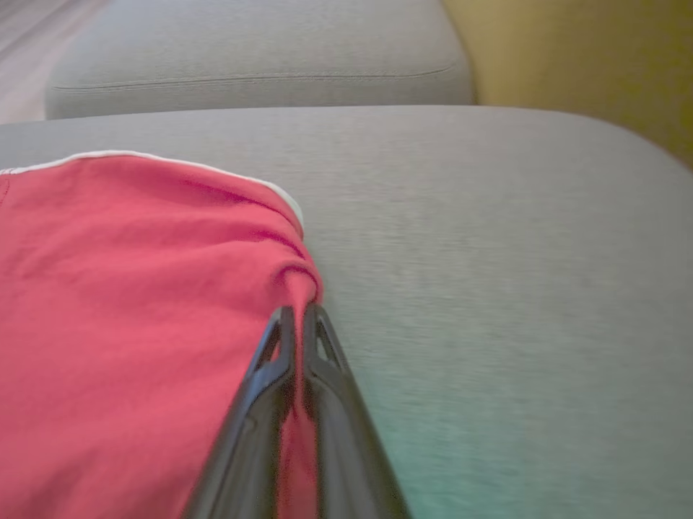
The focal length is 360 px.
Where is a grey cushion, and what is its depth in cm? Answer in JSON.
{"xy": [167, 55], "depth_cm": 44.2}
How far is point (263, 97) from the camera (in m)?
0.412
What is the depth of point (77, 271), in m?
0.176
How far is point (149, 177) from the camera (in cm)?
20.5
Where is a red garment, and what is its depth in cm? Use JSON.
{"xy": [32, 397], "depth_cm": 14.1}
